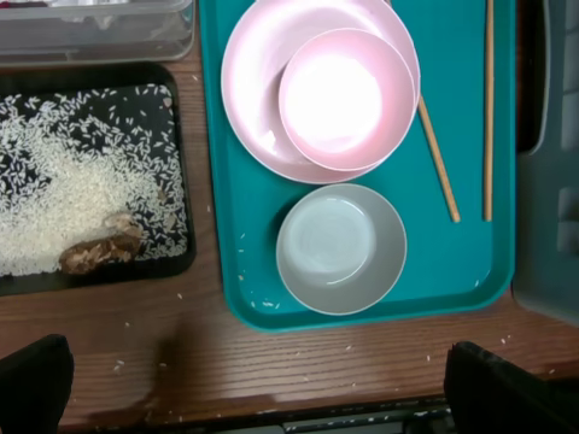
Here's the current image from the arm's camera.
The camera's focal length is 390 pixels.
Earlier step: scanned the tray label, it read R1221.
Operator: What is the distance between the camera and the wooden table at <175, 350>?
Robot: 15.4 inches.
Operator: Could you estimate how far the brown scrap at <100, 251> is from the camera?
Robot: 13.9 inches.
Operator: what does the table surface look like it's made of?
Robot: It looks like brown wood with visible grain.
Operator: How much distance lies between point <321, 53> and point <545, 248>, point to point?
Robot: 11.3 inches.
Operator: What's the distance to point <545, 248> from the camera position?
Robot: 15.7 inches.
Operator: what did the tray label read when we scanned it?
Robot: R1221
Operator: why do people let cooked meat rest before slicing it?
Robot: Resting helps the meat hold on to its juices when it's cut.
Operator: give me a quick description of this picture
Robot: A top-down view of a table with a teal tray holding a pink plate, a pink bowl, a grey bowl and two thin sticks, next to a black tray of scattered white grains.
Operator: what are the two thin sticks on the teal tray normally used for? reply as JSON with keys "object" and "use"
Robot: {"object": "chopsticks", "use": "picking up food"}
